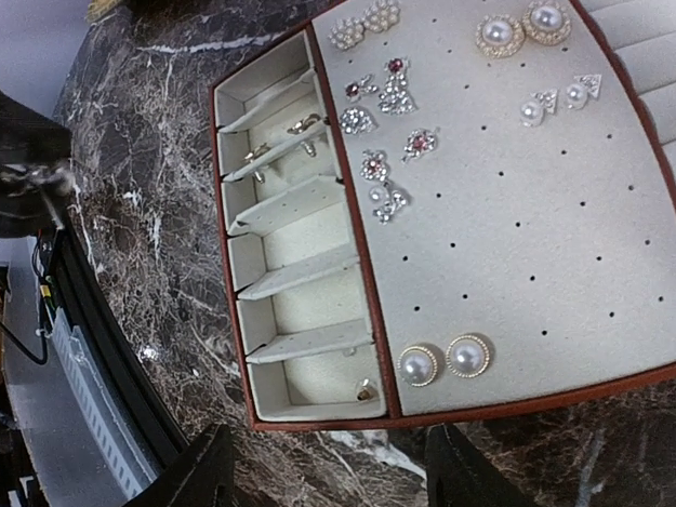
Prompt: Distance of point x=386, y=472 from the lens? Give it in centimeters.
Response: The depth is 12.3 centimeters.

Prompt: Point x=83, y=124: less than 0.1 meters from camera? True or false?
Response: false

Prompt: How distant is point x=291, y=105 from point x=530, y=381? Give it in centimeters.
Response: Estimated: 14.1 centimeters.

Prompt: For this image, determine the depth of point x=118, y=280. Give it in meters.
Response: The camera is 0.235 meters from point x=118, y=280.

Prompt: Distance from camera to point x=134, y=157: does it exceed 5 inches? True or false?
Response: true

